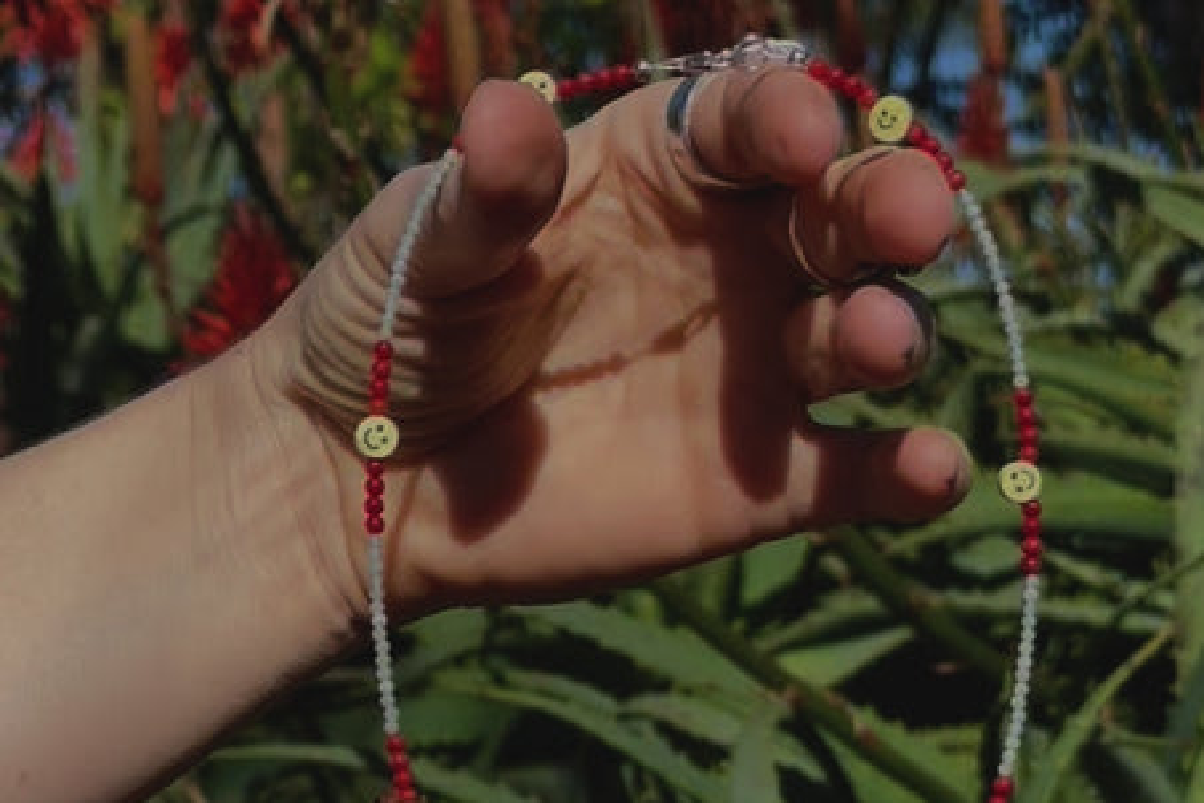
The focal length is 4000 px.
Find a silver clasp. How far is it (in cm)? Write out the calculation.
Pixel: (737, 57)
Opposite edges: (652, 67), (806, 49)
Apparent size = √((806 − 652)² + (67 − 49)²) = 155 px
Physical size ≈ 2.8 cm
Depth = focal length × physical size / apparent size = 4000 × 2.8 / 155 = 72.3 cm
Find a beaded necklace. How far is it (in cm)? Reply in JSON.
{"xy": [1011, 485], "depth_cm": 73.2}
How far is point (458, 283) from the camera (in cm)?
69.7
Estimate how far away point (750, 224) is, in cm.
72.3
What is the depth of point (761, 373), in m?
0.74
